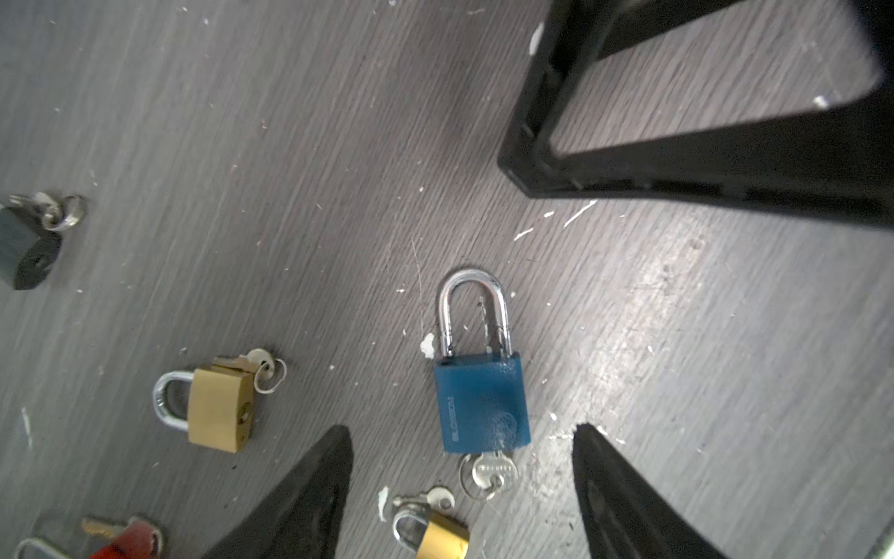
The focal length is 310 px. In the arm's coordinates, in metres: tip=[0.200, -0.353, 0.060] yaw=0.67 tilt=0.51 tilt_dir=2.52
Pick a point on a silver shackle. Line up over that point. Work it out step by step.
Silver shackle: pixel (467, 274)
Spot straight below the gripper: (468, 399)
Error right in the picture ≈ -0.001 m
Error up in the picture ≈ 0.050 m
Picture right, in the arm's axes = (cos(yaw), sin(yaw)) = (cos(0.67), sin(0.67)) = (0.784, 0.621)
Picture up, in the arm's axes = (-sin(yaw), cos(yaw)) = (-0.621, 0.784)
Move = error right * picture right + error up * picture up = -0.001 * (0.784, 0.621) + 0.050 * (-0.621, 0.784) = (-0.032, 0.039) m
Goal = tip + move = (0.200, -0.353) + (-0.032, 0.039) = (0.168, -0.314) m
Distance to move = sqrt((-0.032)^2 + 0.039^2) = 0.050 m
Lined up already (within 0.02 m)? 0.050 >= 0.02, so no
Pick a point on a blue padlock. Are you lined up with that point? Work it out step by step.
Blue padlock: pixel (482, 406)
Spot straight below the gripper: (468, 399)
Error right in the picture ≈ 0.006 m
Error up in the picture ≈ -0.002 m
Picture right, in the arm's axes = (cos(yaw), sin(yaw)) = (cos(0.67), sin(0.67)) = (0.784, 0.621)
Picture up, in the arm's axes = (-sin(yaw), cos(yaw)) = (-0.621, 0.784)
Move = error right * picture right + error up * picture up = 0.006 * (0.784, 0.621) + (-0.002) * (-0.621, 0.784) = (0.006, 0.002) m
Goal = tip + move = (0.200, -0.353) + (0.006, 0.002) = (0.206, -0.351) m
Distance to move = sqrt(0.006^2 + 0.002^2) = 0.006 m
Lined up (within 0.02 m)? 0.006 < 0.02, so yes
